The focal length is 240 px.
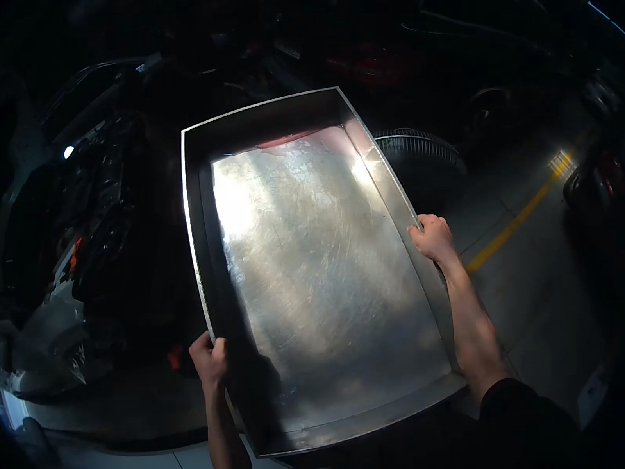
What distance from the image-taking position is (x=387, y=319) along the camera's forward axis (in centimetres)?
48.2

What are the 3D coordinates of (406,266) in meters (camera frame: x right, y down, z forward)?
(0.212, 0.075, 0.517)

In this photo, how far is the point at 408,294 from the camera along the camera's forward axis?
1.621ft

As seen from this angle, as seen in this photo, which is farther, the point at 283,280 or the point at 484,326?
the point at 283,280

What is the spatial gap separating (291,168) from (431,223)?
375 millimetres

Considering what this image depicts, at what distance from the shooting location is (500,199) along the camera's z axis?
1.476 meters

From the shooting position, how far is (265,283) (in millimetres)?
529

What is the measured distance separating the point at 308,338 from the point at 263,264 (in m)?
0.197

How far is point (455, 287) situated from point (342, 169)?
0.407m

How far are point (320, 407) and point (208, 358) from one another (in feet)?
0.845

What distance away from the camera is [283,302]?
1.686 ft

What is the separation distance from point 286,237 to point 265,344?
0.249m

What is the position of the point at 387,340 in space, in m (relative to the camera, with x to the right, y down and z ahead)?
(0.159, 0.230, 0.466)

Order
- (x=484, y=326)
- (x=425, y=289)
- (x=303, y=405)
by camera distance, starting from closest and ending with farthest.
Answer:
1. (x=484, y=326)
2. (x=303, y=405)
3. (x=425, y=289)

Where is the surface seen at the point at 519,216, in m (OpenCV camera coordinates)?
(1.789, -0.151, 1.505)

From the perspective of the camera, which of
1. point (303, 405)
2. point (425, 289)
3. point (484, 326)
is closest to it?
point (484, 326)

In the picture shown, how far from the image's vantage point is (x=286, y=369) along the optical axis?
0.464 metres

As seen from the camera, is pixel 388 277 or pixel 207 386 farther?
pixel 388 277

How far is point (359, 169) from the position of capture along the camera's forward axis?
24.28 inches

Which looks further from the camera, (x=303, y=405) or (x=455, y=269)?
(x=303, y=405)

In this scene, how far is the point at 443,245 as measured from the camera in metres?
0.382

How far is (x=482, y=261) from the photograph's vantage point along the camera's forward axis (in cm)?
136.9

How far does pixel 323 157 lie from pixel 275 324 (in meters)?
0.438
